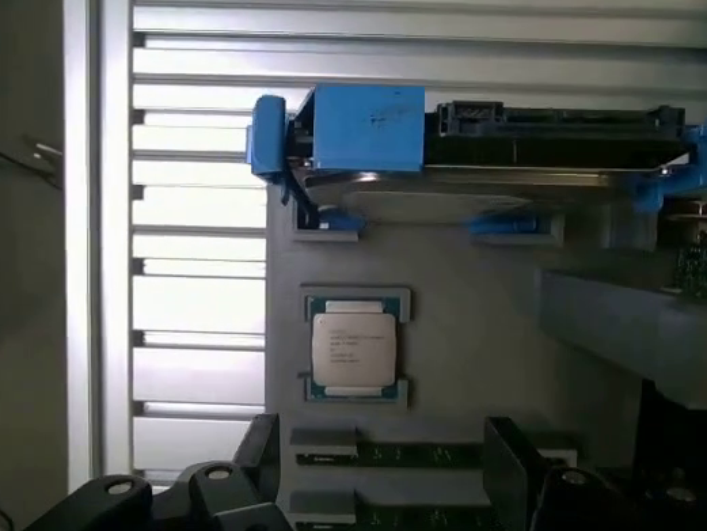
(1) camera to the spot at 372,454 distance pls
[millimeters] No need to be exact.
Solution: 272
(2) Guess how far the spot at 228,417 is from the lens. [millimeters] No need to be exact.
Solution: 292
(3) Between the spot at 25,205 and the spot at 232,60, which is nearer the lens?
Solution: spot at 232,60
(4) In this picture, how far from the camera is the spot at 323,189? [millimeters] No need to be exact.
Solution: 152
(5) In terms of distance to the camera, which is greater: the spot at 181,364 or the spot at 34,42?
Solution: spot at 34,42
(6) how far away is the spot at 25,205 from the spot at 228,417
[millimeters] No need to be exact.
Solution: 1029
